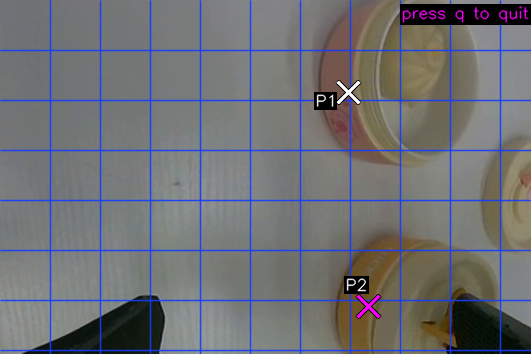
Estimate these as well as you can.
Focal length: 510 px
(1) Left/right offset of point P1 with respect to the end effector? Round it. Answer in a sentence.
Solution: The lateral shift required before the jaws line up with point P1 is 0.03 m to the right.
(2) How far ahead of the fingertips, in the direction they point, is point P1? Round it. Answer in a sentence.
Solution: The approach-axis offset between the TCP and point P1 is 0.20 m.
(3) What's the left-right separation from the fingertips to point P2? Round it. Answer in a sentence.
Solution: For the fingers to line up with point P2, the hand should shift 0.05 m to the right.
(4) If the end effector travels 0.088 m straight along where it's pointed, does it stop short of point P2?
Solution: Yes
